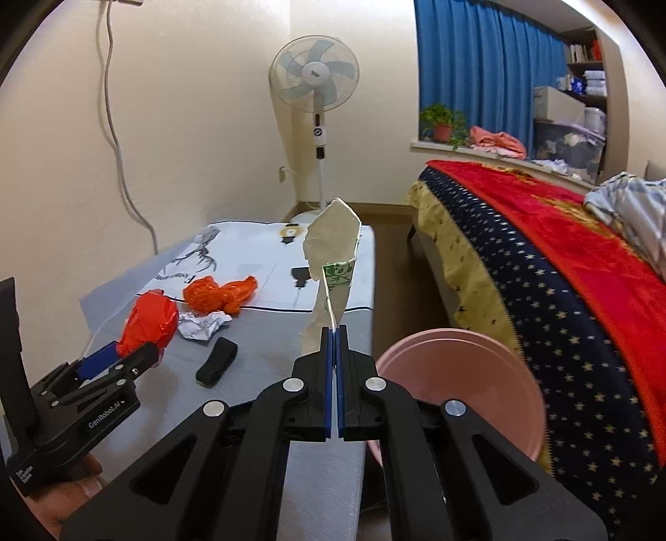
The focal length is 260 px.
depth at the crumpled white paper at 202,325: 32.8 cm.
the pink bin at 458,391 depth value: 36.1 cm.
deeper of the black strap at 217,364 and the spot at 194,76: The spot at 194,76.
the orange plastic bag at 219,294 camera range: 36.6 cm.
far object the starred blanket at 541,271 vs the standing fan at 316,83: The standing fan.
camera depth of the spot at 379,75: 117.1 cm.
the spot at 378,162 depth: 148.6 cm.
